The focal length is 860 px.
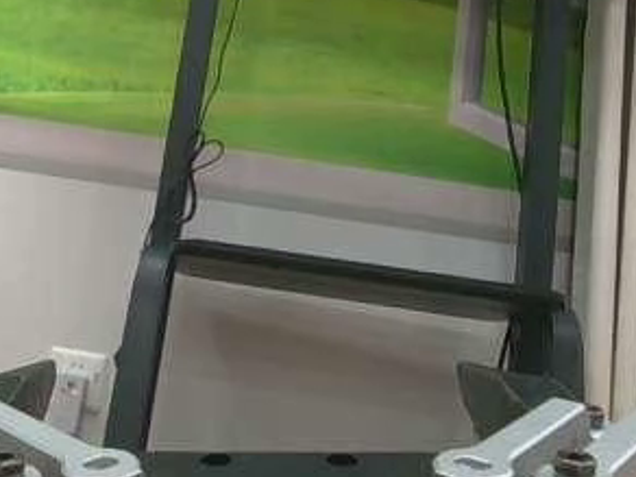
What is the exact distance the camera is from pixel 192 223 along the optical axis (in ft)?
4.164

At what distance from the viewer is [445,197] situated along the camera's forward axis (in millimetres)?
1334

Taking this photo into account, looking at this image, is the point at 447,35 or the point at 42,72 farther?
the point at 447,35

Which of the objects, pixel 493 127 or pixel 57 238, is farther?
pixel 493 127

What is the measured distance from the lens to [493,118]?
1361 mm

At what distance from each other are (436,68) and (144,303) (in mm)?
631

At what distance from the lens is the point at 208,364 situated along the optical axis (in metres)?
1.247

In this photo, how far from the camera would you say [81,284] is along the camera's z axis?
1.232 meters

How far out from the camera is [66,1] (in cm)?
127.8

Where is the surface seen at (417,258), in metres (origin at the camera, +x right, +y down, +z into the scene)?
(0.145, 0.028, 1.311)

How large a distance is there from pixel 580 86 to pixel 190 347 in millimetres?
726

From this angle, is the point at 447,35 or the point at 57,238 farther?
the point at 447,35

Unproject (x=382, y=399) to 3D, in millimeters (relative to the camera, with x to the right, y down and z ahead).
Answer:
(90, 235, 1282)

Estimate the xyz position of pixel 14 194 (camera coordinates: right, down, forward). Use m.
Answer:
(-0.456, -0.064, 1.230)

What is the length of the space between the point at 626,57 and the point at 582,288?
0.349 meters

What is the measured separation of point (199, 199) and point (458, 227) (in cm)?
39.7

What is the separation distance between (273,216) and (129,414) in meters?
0.425

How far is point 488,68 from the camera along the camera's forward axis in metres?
1.370

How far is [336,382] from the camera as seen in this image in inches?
50.17

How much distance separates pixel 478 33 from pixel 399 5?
133mm

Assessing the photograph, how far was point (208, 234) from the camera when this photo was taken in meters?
1.269
